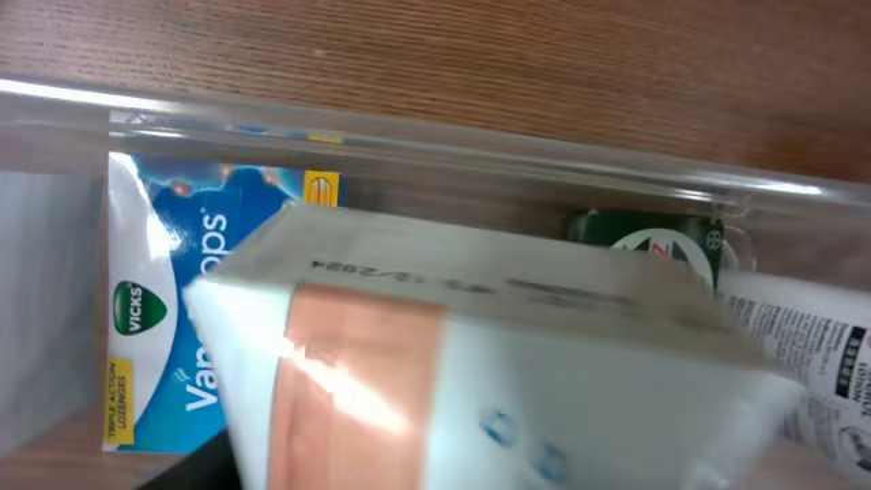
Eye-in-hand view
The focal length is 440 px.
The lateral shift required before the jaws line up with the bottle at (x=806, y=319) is 0.130m right.
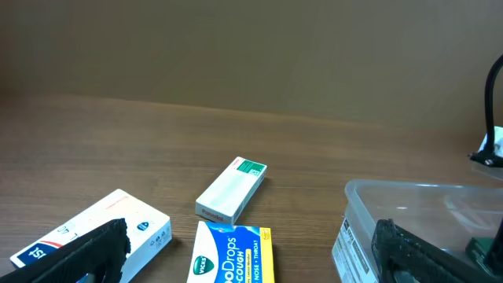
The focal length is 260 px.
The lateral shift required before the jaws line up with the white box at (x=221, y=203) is 0.037m left.
